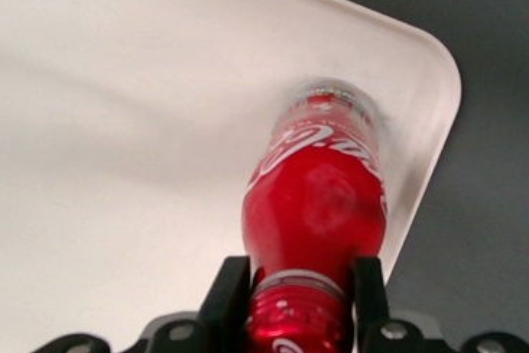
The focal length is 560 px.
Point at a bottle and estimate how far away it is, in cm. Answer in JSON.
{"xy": [314, 206], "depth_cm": 15.9}
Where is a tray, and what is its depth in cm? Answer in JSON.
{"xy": [80, 74], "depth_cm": 30.0}
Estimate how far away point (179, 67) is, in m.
0.302
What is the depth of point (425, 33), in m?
0.306
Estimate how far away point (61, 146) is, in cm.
30.2
